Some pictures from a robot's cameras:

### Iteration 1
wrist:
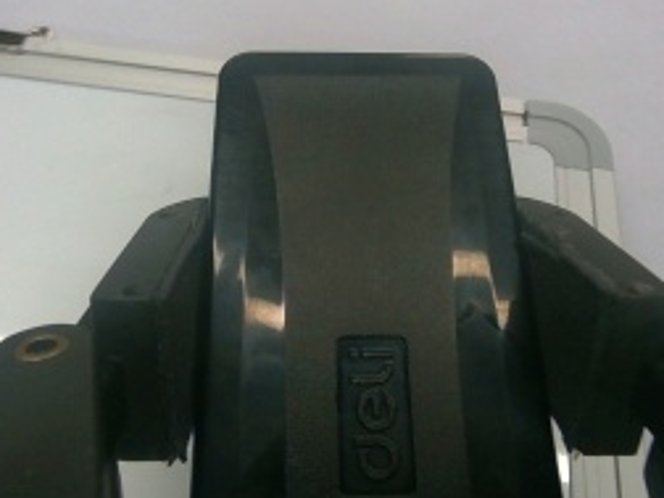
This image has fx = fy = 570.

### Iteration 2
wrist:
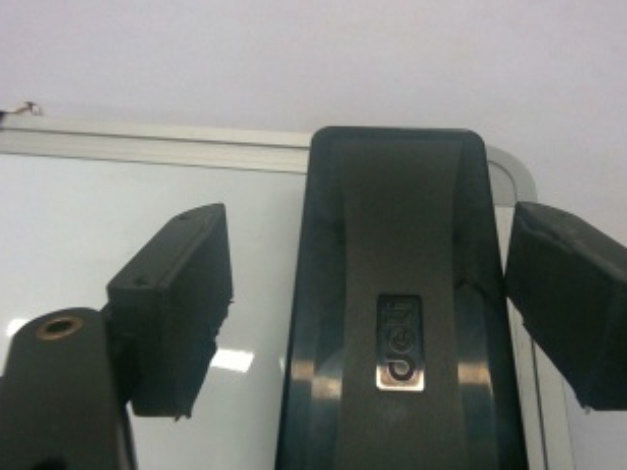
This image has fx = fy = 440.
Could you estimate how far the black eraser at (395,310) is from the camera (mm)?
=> Around 100 mm.
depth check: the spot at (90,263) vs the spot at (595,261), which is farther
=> The spot at (90,263).
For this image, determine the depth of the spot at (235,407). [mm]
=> Around 121 mm.
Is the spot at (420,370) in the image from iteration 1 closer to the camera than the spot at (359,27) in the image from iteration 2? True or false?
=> True.
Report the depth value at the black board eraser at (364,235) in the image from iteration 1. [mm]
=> Around 87 mm.
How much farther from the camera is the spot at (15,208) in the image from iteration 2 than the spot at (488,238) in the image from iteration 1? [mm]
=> 70 mm.
